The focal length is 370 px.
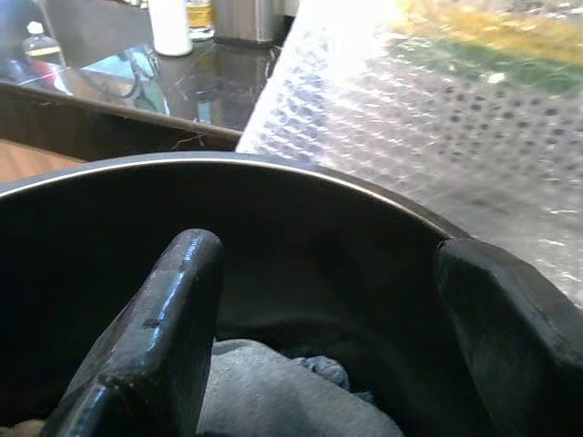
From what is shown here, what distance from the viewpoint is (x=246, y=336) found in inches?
11.15

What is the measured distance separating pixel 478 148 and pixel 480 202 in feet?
0.093

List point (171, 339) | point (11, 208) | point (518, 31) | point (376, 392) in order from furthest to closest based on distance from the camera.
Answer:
point (376, 392), point (11, 208), point (518, 31), point (171, 339)

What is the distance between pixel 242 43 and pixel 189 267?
0.628 meters

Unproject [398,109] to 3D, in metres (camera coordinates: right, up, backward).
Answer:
(0.050, 0.052, -0.180)

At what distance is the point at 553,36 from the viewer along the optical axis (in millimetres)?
141

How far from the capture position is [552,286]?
6.9 centimetres

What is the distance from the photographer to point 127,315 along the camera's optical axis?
0.212 feet

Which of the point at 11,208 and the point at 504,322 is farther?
the point at 11,208

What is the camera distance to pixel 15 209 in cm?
18.0

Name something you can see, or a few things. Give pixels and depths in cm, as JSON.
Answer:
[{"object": "grey cloth", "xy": [273, 396], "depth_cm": 24.2}]

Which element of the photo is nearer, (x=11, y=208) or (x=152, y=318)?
(x=152, y=318)

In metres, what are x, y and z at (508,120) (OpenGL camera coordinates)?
(0.094, 0.042, -0.163)

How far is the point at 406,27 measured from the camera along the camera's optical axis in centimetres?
16.0

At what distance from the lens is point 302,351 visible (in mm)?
278

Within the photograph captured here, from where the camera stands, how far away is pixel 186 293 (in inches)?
2.70

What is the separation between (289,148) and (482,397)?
0.157 m

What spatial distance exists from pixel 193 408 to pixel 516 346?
0.062m
